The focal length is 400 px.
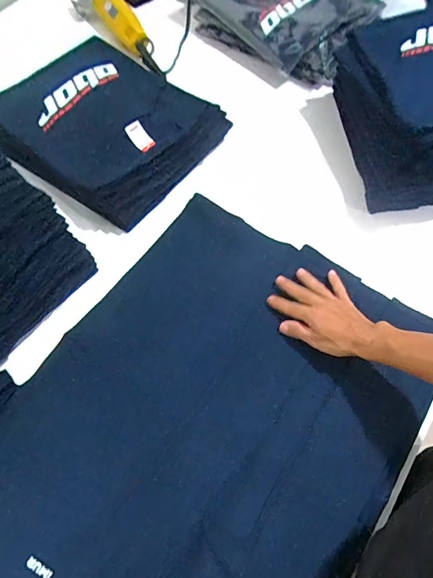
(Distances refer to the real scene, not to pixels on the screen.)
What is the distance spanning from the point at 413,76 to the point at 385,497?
2.342 feet

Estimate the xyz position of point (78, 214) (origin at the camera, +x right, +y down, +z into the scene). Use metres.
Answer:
(-0.248, -0.124, 0.790)

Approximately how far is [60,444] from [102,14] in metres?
0.893

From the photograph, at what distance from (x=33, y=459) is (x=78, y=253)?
315 mm

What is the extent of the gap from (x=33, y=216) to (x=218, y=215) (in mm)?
290

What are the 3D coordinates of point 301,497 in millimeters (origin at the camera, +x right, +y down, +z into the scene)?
(117, 290, 501)

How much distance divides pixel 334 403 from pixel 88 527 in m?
0.390

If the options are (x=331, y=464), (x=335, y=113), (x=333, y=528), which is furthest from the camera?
(x=335, y=113)

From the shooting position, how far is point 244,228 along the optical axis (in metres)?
0.734

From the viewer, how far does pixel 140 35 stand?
0.953 m

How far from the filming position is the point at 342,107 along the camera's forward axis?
2.932 feet

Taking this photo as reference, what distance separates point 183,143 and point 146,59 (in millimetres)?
240

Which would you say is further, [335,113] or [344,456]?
[335,113]

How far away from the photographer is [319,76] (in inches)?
35.90

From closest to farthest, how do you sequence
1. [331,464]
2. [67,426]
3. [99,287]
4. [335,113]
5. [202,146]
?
[331,464]
[67,426]
[99,287]
[202,146]
[335,113]

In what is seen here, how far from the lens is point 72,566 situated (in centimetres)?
47.6

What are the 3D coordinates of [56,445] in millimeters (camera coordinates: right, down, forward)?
(-230, 230, 566)

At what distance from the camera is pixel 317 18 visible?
0.901 meters

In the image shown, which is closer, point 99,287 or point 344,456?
point 344,456

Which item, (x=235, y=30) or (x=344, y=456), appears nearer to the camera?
(x=344, y=456)

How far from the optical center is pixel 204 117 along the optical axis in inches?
32.47

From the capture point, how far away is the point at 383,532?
1.446ft

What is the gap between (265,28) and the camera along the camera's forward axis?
3.101ft
